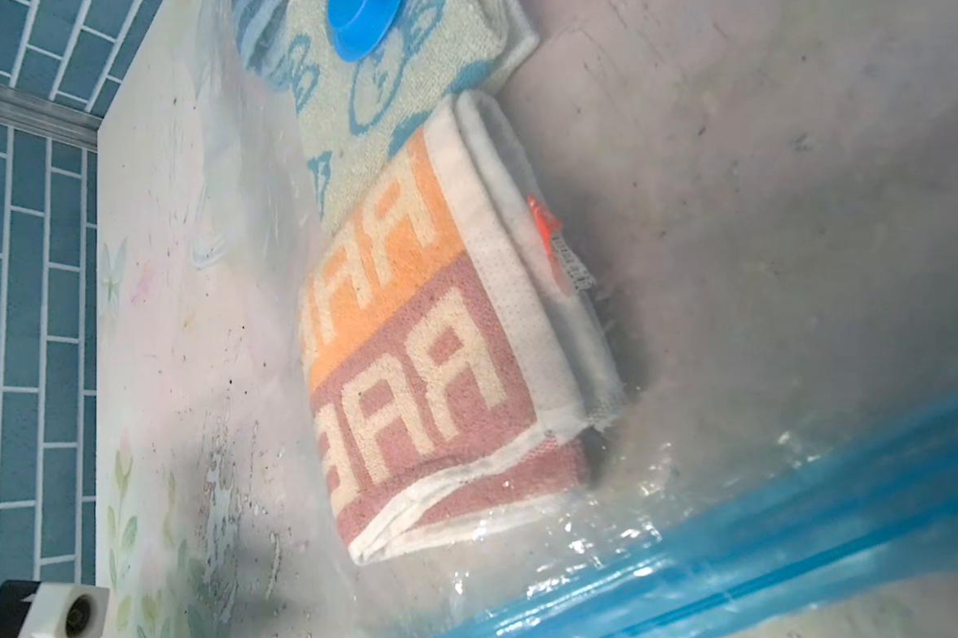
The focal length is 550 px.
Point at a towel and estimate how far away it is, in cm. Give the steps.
Pixel: (456, 355)
Edge pixels: (378, 176), (505, 528)
Span in pixels = sqrt((505 - 378)**2 + (528 - 176)**2) = 374 px
Actual span ~ 13.8 cm
Distance from the camera = focal length * actual span / span in pixels = 550 * 13.8 / 374 = 20.3 cm
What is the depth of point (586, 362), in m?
0.169
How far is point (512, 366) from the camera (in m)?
0.177
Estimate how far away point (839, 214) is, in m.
0.140
